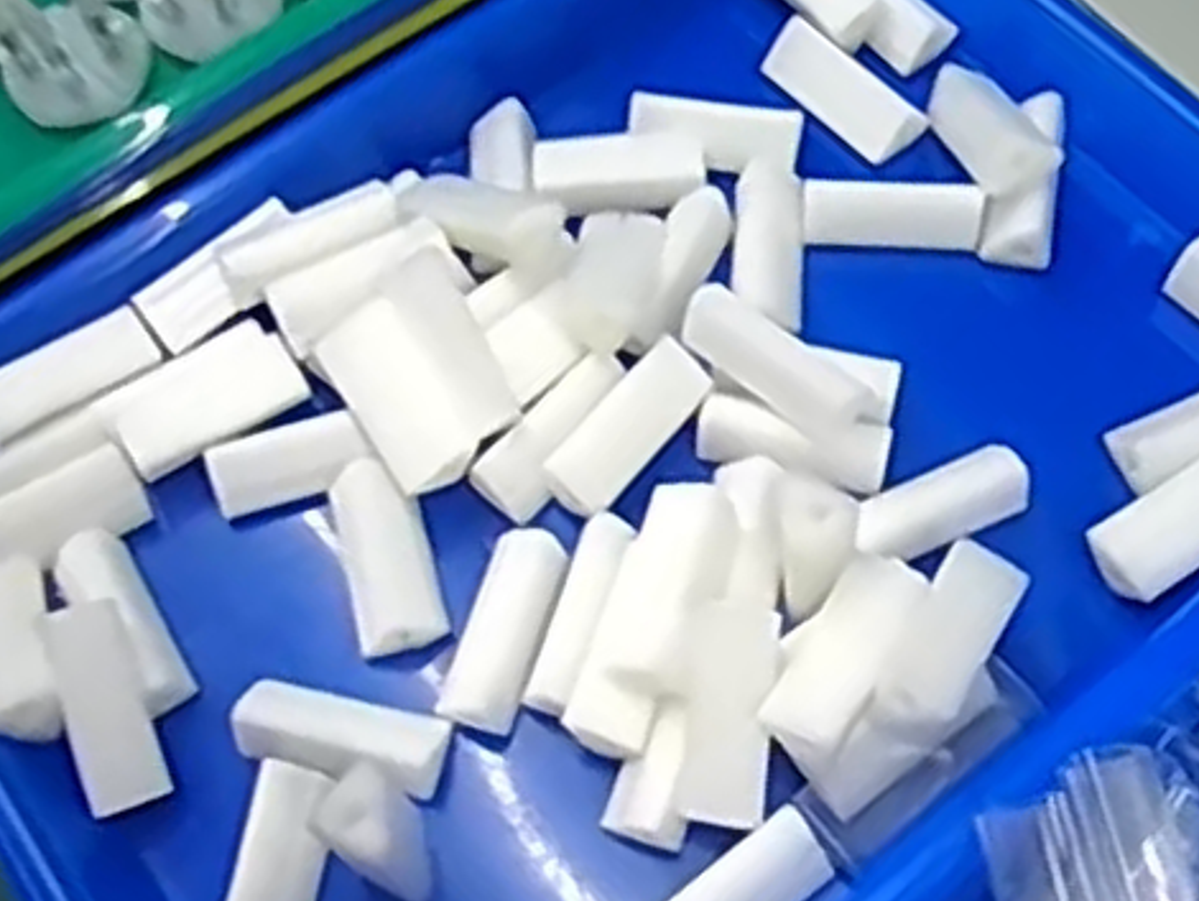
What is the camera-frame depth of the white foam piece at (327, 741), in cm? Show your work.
Edges: (231, 711), (446, 763)
Real size across the line of sight: about 5.0 cm
Apparent size = sqrt((446 - 231)^2 + (763 - 711)^2) = 221 px
Focal length: about 1510 px
Depth = focal length * real size / apparent size = 1510 * 5.0 / 221 = 34.2 cm
